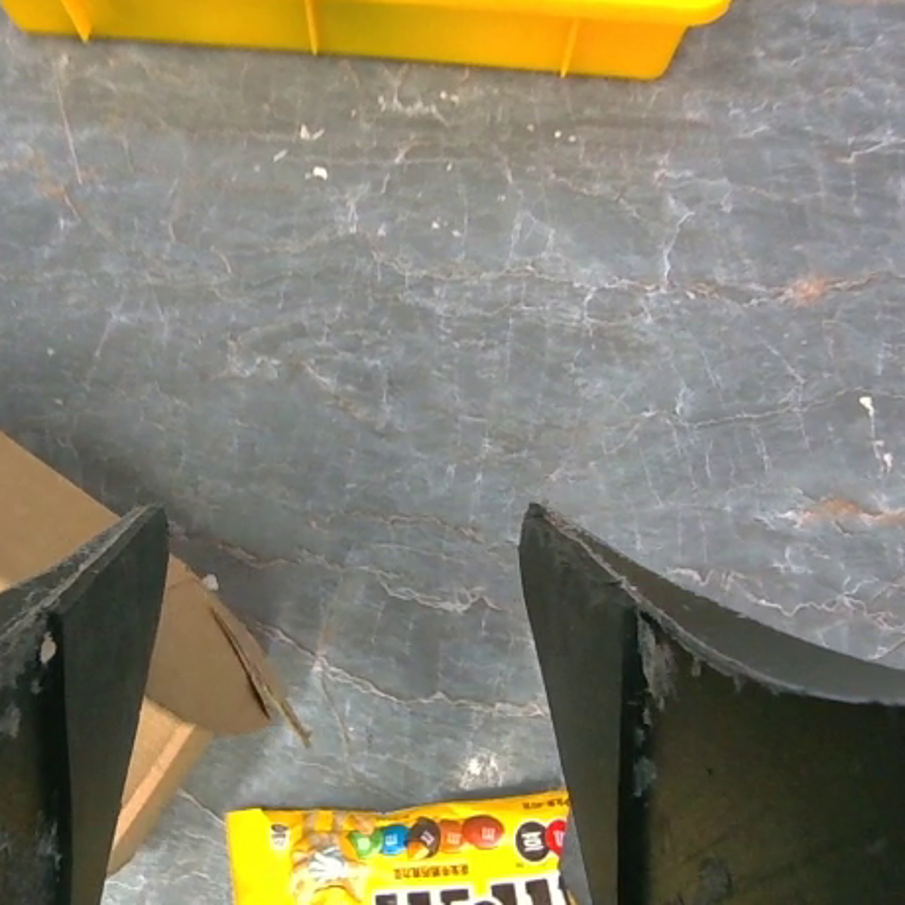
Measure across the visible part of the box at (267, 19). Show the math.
True size ≈ 34.8 cm
Endpoints: (12, 19), (713, 19)
Apparent size = 713 − 12 = 701 px
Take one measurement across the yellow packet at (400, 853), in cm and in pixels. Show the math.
True size ≈ 11.9 cm
Endpoints: (230, 861), (560, 847)
Apparent size = √((560 − 230)² + (861 − 847)²) = 330 px
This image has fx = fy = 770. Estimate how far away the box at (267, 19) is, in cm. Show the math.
Depth = focal length × true size ÷ apparent size = 770 × 34.8 ÷ 701 = 38.2 cm
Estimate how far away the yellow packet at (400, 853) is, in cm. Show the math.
Depth = focal length × true size ÷ apparent size = 770 × 11.9 ÷ 330 = 27.8 cm
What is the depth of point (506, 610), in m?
0.312
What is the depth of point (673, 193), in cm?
35.9
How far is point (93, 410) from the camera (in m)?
0.352
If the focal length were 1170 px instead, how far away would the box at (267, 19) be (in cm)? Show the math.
Depth = focal length × true size ÷ apparent size = 1170 × 34.8 ÷ 701 = 58.1 cm
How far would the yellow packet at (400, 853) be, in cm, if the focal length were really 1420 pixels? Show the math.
Depth = focal length × true size ÷ apparent size = 1420 × 11.9 ÷ 330 = 51.2 cm
